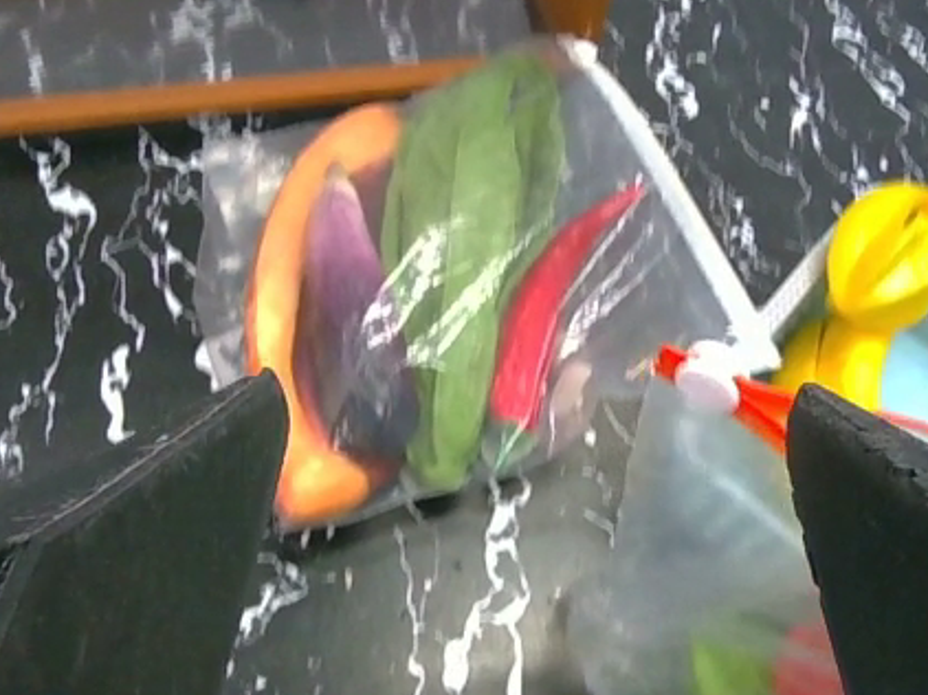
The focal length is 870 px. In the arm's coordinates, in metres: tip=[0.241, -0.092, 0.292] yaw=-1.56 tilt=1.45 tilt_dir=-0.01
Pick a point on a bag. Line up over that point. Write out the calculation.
Bag: pixel (460, 265)
Going straight down, the gripper lands at: (440, 677)
Error right in the picture ≈ -0.005 m (measured parallel to the ground, though from here the point appears right of the landing spot)
Error up in the picture ≈ 0.180 m
Picture right, in the arm's axes = (cos(yaw), sin(yaw)) = (cos(-1.56), sin(-1.56)) = (0.011, -1.000)
Picture up, in the arm's axes = (-sin(yaw), cos(yaw)) = (1.000, 0.011)
Move = error right × picture right + error up × picture up = -0.005 × (0.011, -1.000) + 0.180 × (1.000, 0.011) = (0.180, 0.007) m
Target = tip + move = (0.241, -0.092) + (0.180, 0.007) = (0.421, -0.085) m
Length of the move = √(0.180² + 0.007²) = 0.180 m
Lined up to begin with (within 0.02 m)? 0.180 ≥ 0.02, so no
